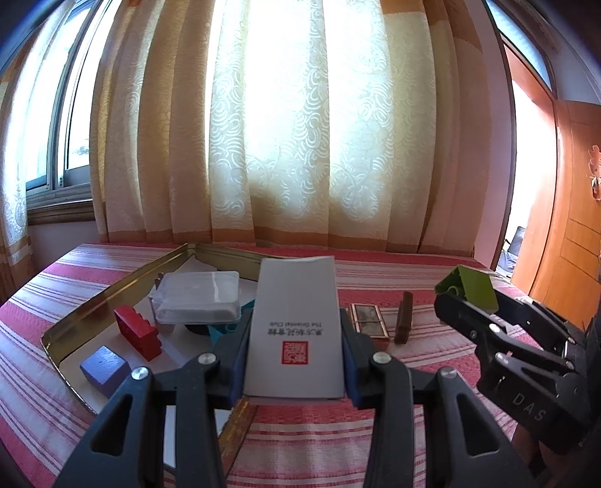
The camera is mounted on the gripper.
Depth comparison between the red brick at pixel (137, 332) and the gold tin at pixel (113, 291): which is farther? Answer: the gold tin
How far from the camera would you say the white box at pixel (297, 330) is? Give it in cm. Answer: 9.6 cm
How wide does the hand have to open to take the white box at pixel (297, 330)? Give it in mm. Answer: 40 mm
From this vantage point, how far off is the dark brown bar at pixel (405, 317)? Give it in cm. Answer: 25.5 cm
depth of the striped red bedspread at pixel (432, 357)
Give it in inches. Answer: 8.6 in
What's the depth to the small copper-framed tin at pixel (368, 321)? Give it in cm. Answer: 25.5 cm
